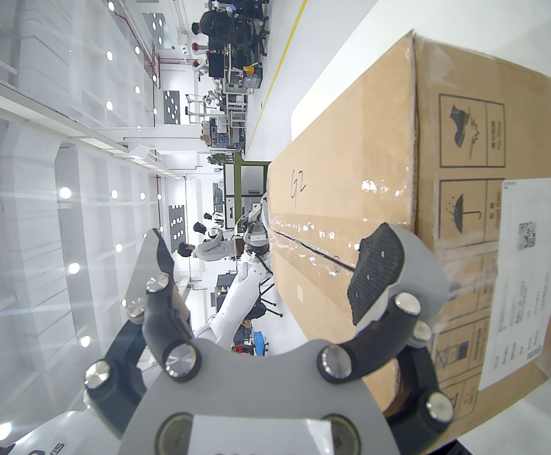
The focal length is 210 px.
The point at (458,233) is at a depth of 3.6 in.
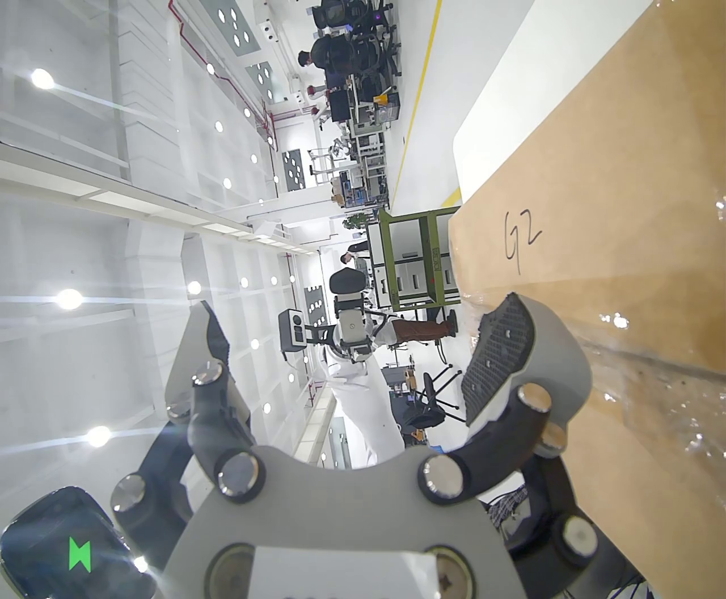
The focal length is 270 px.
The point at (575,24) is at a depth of 9.8 in.
